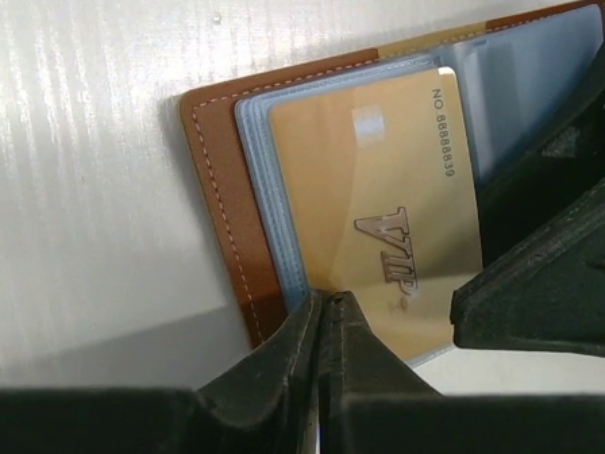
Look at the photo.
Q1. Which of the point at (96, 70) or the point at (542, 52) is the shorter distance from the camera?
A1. the point at (96, 70)

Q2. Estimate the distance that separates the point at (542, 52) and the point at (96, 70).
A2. 13.0cm

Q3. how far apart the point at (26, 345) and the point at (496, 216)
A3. 13.0cm

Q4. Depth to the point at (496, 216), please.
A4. 15.7cm

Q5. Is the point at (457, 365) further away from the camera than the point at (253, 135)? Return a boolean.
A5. true

